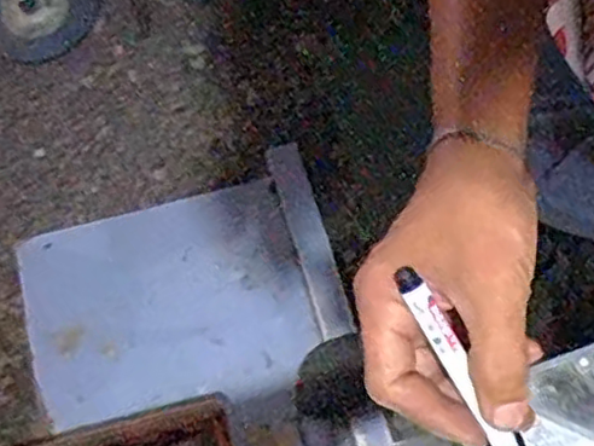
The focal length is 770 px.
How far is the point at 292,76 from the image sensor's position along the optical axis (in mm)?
1544

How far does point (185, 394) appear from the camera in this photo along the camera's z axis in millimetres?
1256

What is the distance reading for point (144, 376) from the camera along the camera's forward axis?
1268 millimetres

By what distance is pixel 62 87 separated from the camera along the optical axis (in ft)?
4.921

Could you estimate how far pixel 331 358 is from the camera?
4.273 ft

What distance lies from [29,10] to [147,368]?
75.1 centimetres

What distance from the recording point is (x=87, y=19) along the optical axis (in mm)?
1550

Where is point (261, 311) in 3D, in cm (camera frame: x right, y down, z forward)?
(-6.4, 15.1, 133.2)

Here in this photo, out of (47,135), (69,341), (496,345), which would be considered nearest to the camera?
(496,345)

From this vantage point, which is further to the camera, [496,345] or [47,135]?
[47,135]

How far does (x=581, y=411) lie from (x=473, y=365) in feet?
0.240

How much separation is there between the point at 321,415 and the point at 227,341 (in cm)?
19.7

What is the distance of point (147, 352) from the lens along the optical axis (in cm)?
128.7

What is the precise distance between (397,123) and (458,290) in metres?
1.224

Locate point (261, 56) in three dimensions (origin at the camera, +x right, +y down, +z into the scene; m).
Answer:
(-0.075, -0.339, 1.556)

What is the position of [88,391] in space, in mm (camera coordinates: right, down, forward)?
(-342, 274, 1251)

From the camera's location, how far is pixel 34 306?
1313 millimetres

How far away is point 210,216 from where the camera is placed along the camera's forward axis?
140.9 centimetres

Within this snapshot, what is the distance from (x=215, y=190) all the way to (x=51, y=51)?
44.2 cm

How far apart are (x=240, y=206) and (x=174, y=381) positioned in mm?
346

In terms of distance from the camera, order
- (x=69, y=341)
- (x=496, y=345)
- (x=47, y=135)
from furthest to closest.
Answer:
(x=47, y=135), (x=69, y=341), (x=496, y=345)

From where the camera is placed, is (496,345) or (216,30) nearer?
(496,345)
